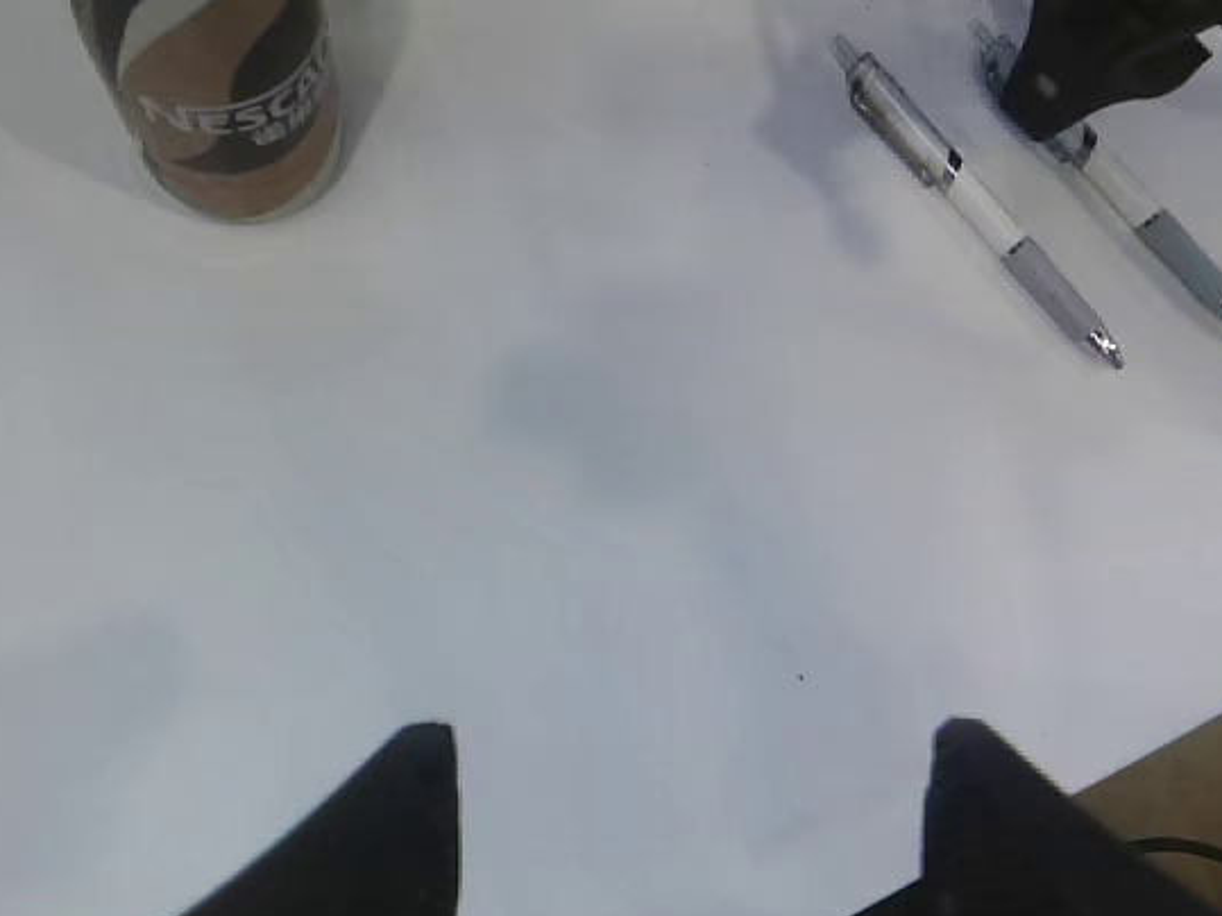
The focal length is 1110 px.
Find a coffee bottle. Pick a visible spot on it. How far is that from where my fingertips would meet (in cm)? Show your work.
Where the fingertips would meet: pixel (694, 802), depth ≈ 12.0 cm
Coffee bottle: pixel (230, 103), depth ≈ 27.2 cm
Ahead = object depth - fingertip depth = 27.2 - 12.0 = 15.2 cm
Right of the fingertips ≈ -10.9 cm
Down from the fingertips ≈ -13.0 cm
Total distance = √(ahead² + right² + down²) = √(15.2² + (-10.9)² + (-13.0)²) = 22.8 cm
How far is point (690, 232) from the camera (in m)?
0.365
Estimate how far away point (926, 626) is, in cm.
35.5
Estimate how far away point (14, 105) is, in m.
0.327
